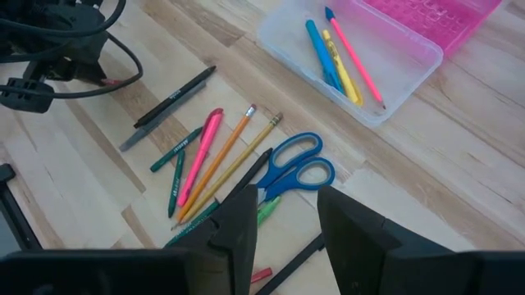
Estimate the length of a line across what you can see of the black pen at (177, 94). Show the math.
Actual span ≈ 14.6 cm
Opposite edges: (135, 127), (216, 66)
Span in the image = sqrt((216 - 135)^2 + (127 - 66)^2) = 101 px
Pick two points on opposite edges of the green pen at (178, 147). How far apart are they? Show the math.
Actual span ≈ 8.7 cm
Opposite edges: (151, 171), (202, 128)
Span in the image = sqrt((202 - 151)^2 + (171 - 128)^2) = 67 px
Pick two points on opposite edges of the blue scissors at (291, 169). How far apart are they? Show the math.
Actual span ≈ 6.2 cm
Opposite edges: (284, 141), (296, 188)
Span in the image = sqrt((296 - 284)^2 + (188 - 141)^2) = 49 px
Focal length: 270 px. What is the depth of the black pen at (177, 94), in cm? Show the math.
Depth = focal length * actual span / span in the image = 270 * 14.6 / 101 = 39.0 cm
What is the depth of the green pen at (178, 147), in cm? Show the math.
Depth = focal length * actual span / span in the image = 270 * 8.7 / 67 = 35.1 cm
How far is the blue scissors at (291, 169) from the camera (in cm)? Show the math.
Depth = focal length * actual span / span in the image = 270 * 6.2 / 49 = 34.2 cm
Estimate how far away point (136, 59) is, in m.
0.42
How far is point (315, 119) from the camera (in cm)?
35.1
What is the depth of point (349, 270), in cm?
7.7
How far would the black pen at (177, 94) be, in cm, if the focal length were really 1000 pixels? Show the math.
Depth = focal length * actual span / span in the image = 1000 * 14.6 / 101 = 144.6 cm
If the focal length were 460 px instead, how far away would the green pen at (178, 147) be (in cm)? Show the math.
Depth = focal length * actual span / span in the image = 460 * 8.7 / 67 = 59.7 cm
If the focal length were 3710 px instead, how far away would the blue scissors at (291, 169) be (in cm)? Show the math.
Depth = focal length * actual span / span in the image = 3710 * 6.2 / 49 = 469.4 cm
